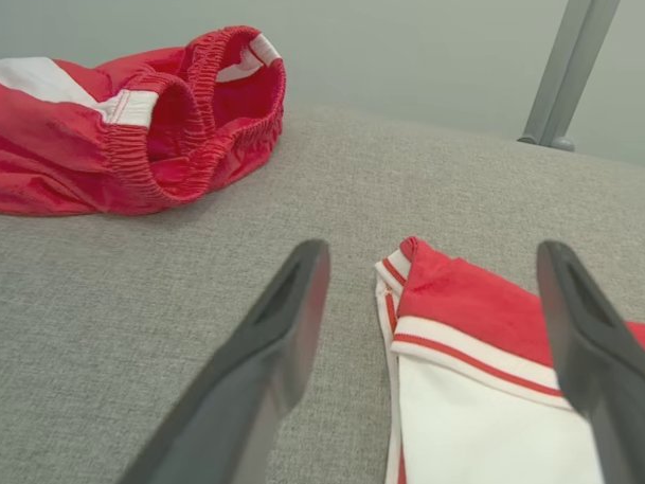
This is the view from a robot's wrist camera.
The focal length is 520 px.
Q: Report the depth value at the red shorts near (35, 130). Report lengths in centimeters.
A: 27.7 cm
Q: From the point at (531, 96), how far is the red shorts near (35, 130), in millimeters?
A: 650 mm
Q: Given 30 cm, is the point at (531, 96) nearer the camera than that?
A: Nope
